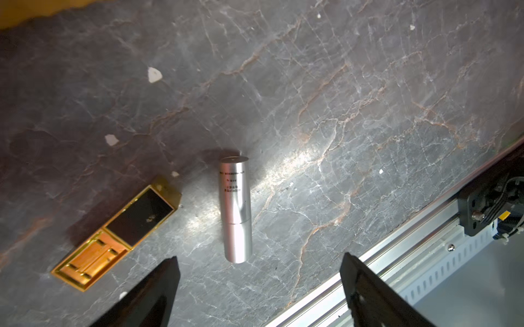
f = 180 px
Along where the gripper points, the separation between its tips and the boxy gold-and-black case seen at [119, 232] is 21 mm.
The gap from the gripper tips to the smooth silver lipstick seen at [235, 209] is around 49 mm.
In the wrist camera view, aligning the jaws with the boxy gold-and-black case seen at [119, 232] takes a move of 87 mm to the left and 0 mm up.
